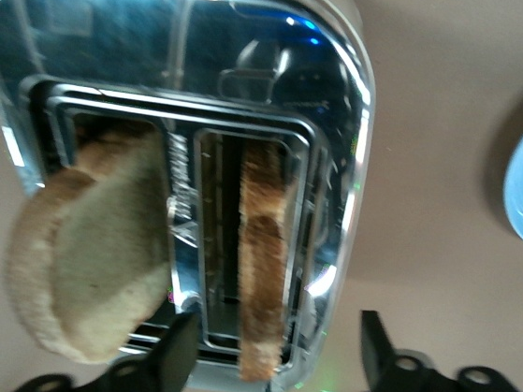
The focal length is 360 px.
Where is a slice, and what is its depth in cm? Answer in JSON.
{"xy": [88, 275], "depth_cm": 14.8}
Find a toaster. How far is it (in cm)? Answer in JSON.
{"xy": [223, 53], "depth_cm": 12.1}
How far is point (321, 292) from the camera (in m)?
0.18
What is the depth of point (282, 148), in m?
0.15
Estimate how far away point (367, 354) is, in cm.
13.8
